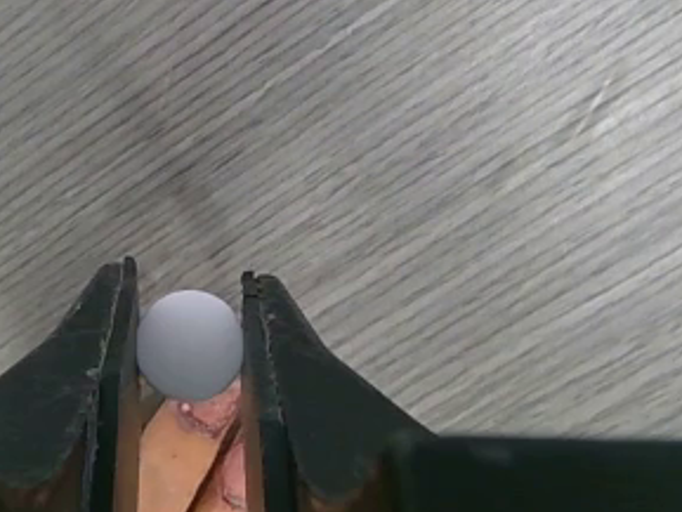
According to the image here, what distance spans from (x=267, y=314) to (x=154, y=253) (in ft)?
0.19

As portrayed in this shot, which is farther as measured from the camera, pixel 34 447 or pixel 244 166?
pixel 244 166

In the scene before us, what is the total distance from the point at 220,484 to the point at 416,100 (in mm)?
79

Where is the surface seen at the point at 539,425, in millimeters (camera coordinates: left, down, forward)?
(-37, 32, 185)

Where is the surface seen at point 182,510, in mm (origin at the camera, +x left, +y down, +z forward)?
(29, 46, 170)

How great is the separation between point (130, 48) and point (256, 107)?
0.082 ft

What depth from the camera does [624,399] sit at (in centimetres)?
18.4

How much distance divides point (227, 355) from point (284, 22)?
6.4cm

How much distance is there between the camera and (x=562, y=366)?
18.2cm

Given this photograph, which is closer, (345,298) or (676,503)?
(676,503)

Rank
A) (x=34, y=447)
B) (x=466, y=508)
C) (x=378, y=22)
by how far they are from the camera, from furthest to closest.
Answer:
(x=378, y=22) → (x=34, y=447) → (x=466, y=508)

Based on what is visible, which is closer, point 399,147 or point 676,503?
point 676,503

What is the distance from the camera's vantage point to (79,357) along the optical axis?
0.332 ft

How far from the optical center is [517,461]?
0.04m

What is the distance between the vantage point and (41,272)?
6.73 inches

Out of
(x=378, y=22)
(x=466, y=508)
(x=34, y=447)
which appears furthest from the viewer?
(x=378, y=22)

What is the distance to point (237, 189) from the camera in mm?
169

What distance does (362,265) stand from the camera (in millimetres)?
174

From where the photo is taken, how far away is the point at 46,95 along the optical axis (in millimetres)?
162

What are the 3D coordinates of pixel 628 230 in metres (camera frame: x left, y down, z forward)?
(-0.051, -0.005, 0.175)

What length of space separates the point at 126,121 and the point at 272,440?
0.10 m

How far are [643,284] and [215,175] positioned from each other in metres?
0.08

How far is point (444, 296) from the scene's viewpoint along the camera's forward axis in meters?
0.18
